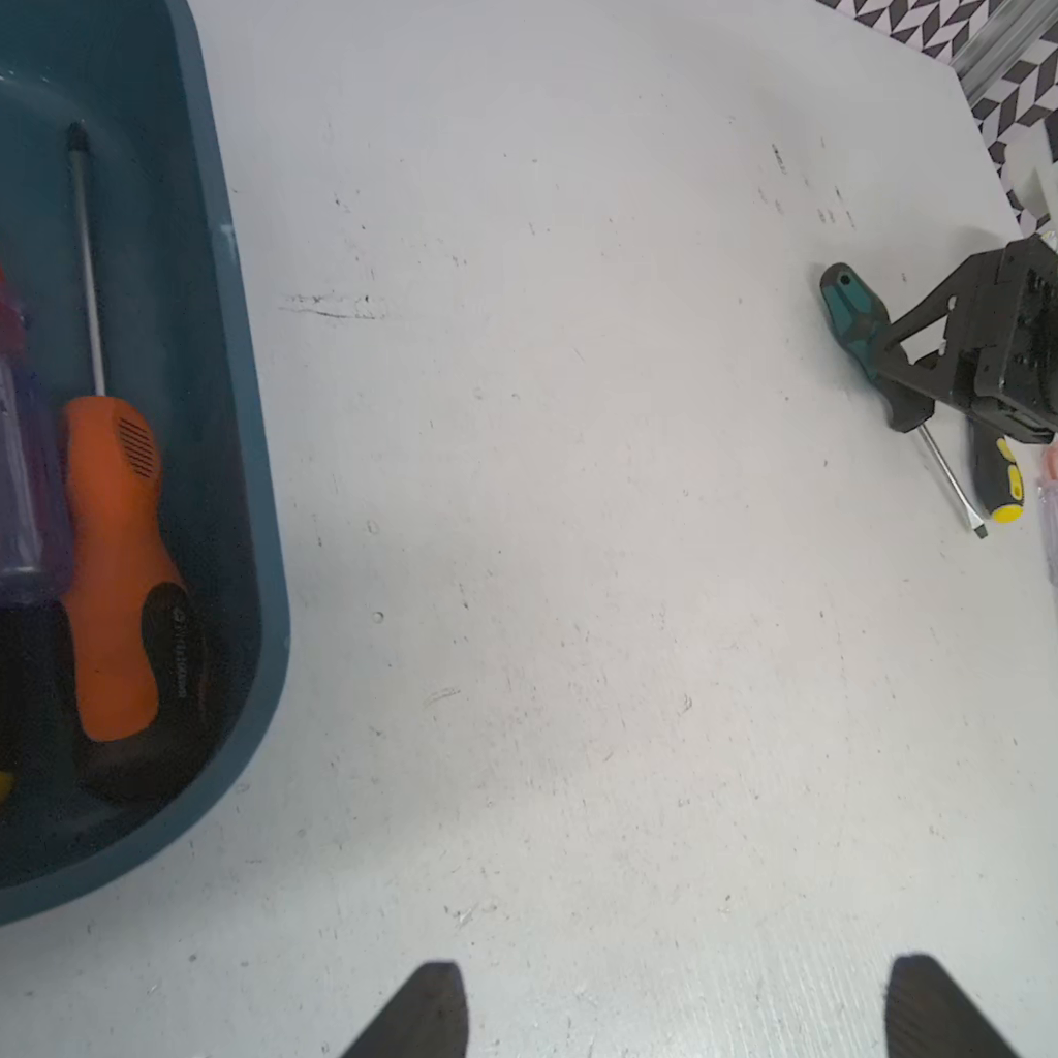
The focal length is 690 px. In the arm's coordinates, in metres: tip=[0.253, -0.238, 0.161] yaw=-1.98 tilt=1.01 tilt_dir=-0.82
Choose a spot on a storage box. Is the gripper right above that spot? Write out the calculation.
Storage box: pixel (247, 474)
Where the gripper would land: (376, 932)
Gap right in the picture ~ -0.059 m
Gap up in the picture ~ 0.096 m
Picture right, in the arm's axes = (cos(yaw), sin(yaw)) = (cos(-1.98), sin(-1.98)) = (-0.398, -0.917)
Picture up, in the arm's axes = (-sin(yaw), cos(yaw)) = (0.917, -0.398)
Move = gap right * picture right + gap up * picture up = -0.059 * (-0.398, -0.917) + 0.096 * (0.917, -0.398) = (0.112, 0.016) m
New position = tip + move = (0.253, -0.238) + (0.112, 0.016) = (0.365, -0.222) m
Distance to move = sqrt(0.112**2 + 0.016**2) = 0.113 m
Lined up (within 0.02 m)? 0.113 >= 0.02, so no
